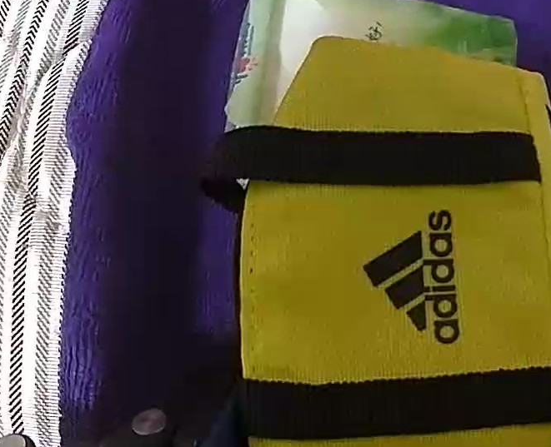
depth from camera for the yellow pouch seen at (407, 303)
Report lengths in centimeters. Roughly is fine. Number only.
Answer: 9
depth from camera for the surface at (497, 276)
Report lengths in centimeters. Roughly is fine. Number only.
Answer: 9
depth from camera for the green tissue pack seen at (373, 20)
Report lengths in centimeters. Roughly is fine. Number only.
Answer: 13
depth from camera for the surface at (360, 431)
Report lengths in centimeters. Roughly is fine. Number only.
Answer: 9
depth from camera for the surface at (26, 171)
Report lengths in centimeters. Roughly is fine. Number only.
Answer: 14
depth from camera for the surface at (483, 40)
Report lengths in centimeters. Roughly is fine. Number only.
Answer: 13
